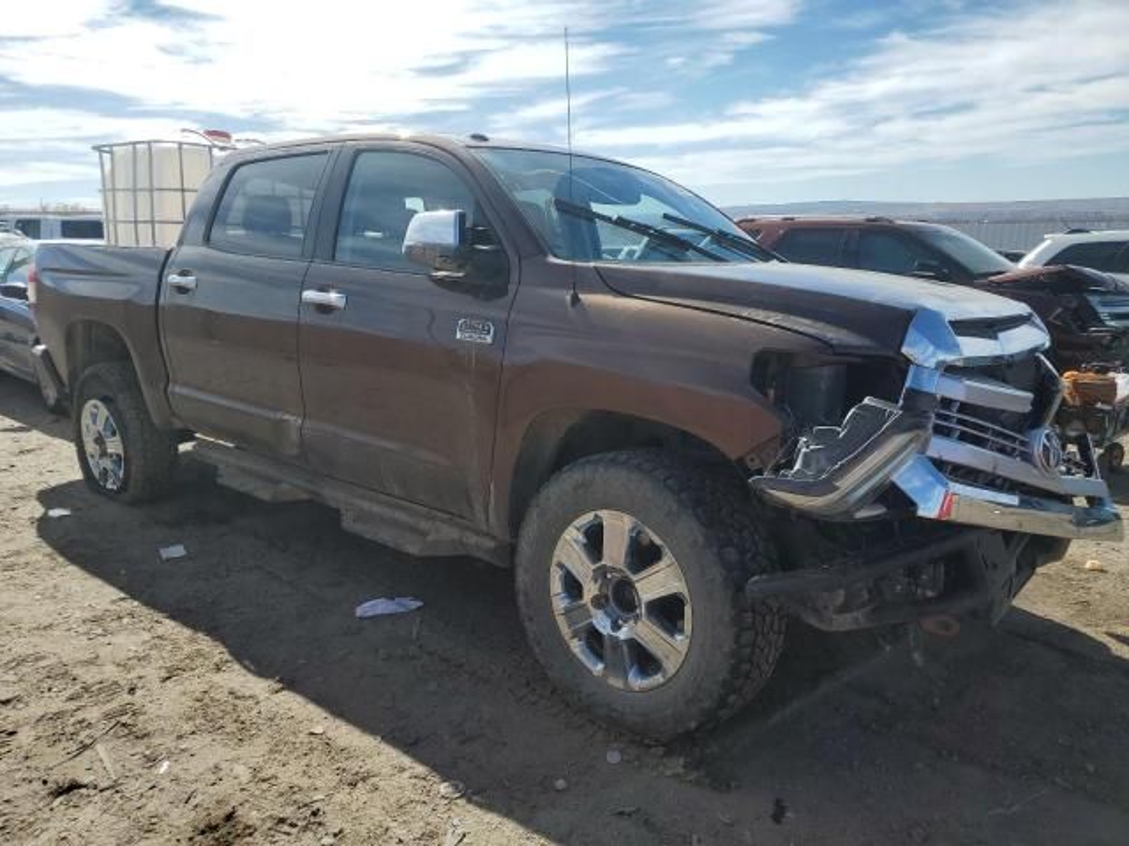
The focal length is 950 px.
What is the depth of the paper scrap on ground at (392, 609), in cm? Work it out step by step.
Endpoints: (354, 611), (422, 602)
True size ≈ 30.3 cm
Apparent size = √((422 − 354)² + (611 − 602)²) = 69 px
Depth = focal length × true size / apparent size = 950 × 30.3 / 69 = 417.2 cm
